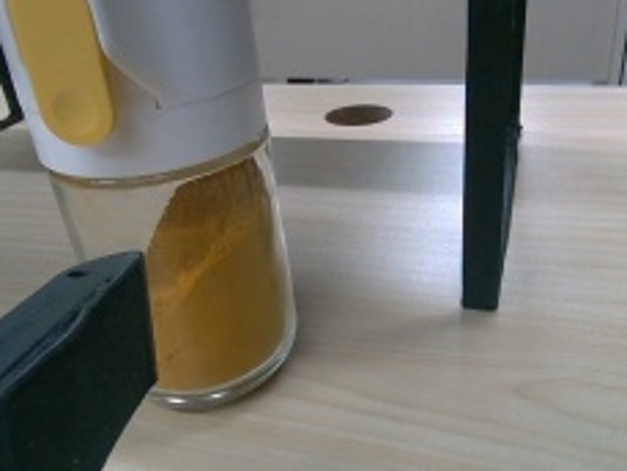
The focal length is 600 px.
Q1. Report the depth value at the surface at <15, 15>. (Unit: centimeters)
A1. Its depth is about 6.6 cm.

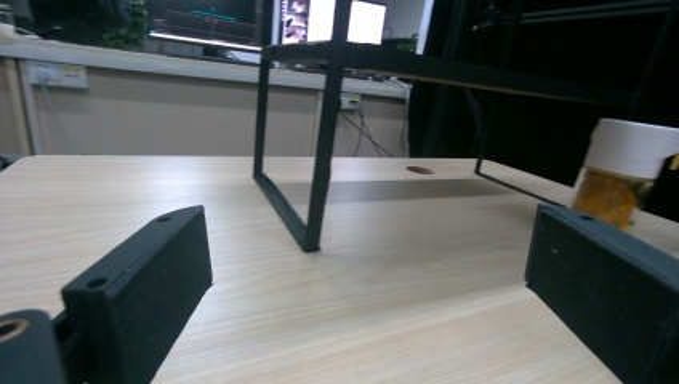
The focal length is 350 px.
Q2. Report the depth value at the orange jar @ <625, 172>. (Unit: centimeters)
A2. Its depth is about 31.9 cm.

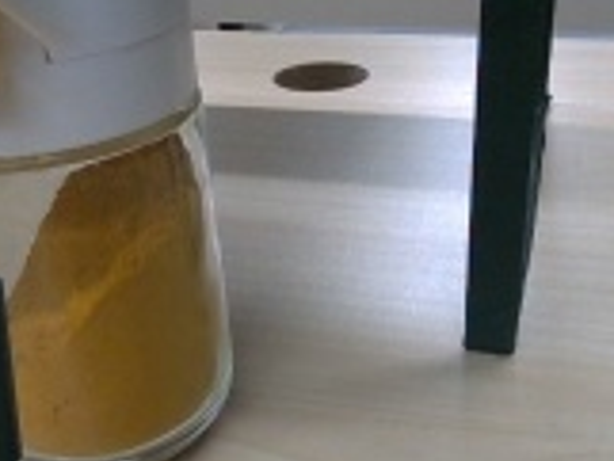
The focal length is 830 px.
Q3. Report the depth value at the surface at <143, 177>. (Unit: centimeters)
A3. Its depth is about 8.7 cm.

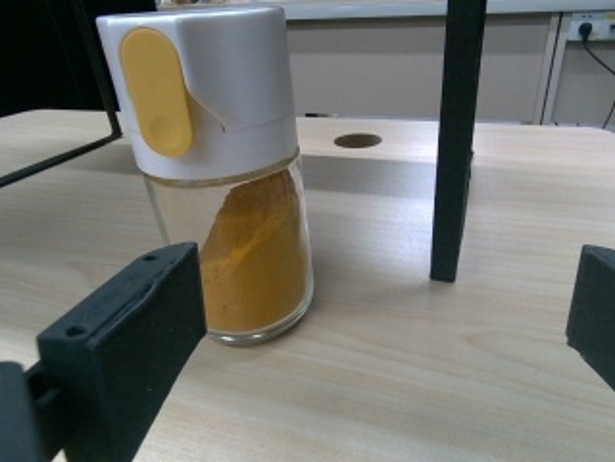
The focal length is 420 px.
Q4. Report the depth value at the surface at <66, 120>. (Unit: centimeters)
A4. Its depth is about 71.7 cm.

